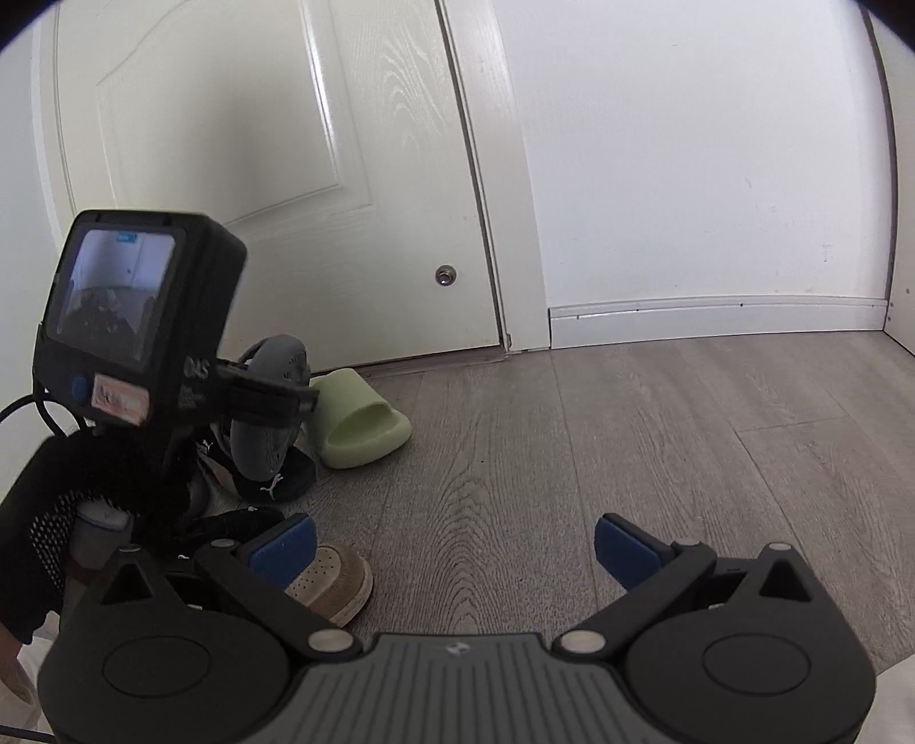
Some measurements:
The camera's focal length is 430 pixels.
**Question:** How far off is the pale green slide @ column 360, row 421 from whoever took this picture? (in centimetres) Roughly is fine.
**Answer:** 49 cm

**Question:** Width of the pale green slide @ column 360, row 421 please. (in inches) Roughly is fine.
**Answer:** 4 in

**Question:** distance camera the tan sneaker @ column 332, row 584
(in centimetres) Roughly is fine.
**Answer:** 29 cm

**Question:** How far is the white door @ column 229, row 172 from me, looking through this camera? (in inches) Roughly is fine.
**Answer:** 20 in

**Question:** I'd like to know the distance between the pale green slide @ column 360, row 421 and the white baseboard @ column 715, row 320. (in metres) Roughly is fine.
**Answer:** 0.55 m

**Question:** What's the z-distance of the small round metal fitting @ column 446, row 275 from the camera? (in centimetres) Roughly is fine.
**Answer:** 59 cm

